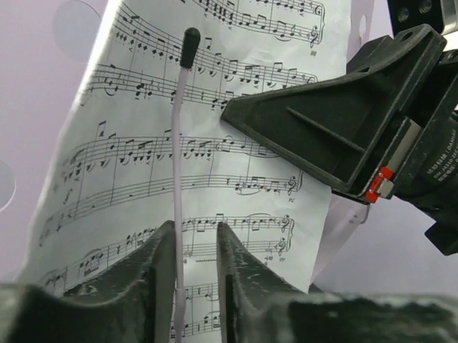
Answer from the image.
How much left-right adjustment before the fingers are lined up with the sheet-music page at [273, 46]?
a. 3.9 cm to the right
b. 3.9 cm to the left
a.
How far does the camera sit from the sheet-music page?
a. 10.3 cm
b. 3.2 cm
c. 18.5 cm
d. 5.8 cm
c.
